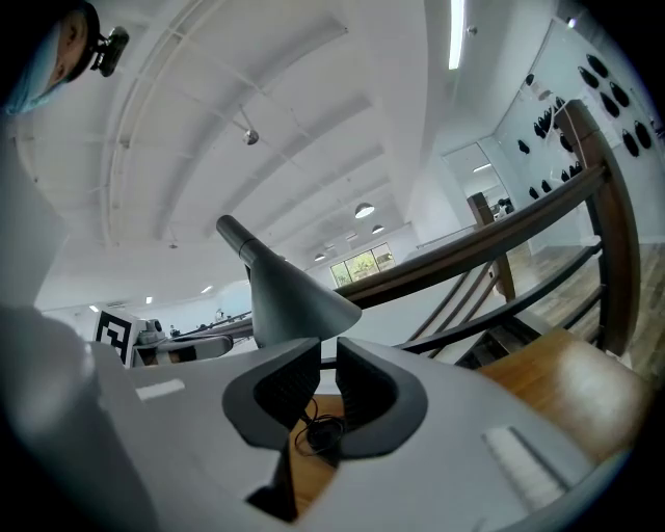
**Check whether the distance from the camera to the surface at column 373, row 245 is below 4.9 m.**
no

**Check whether the distance from the camera to the surface at column 318, row 130 is below 6 m.**
yes

**Check whether the distance from the camera to the surface at column 281, row 163 is below 5.3 m.**
yes

**Check whether the distance from the camera to the surface at column 290, row 137 is below 6 m.**
yes

**Check whether the distance from the camera to the surface at column 370, row 145 is below 1 m.**
no

**Check whether the distance from the camera to the surface at column 320, row 166 is below 5.2 m.**
yes

**I'd like to know the distance between the surface at column 320, row 166 and the surface at column 370, row 145.**
1.34 m

**What's the range from the camera to the surface at column 295, row 231?**
5.94 m

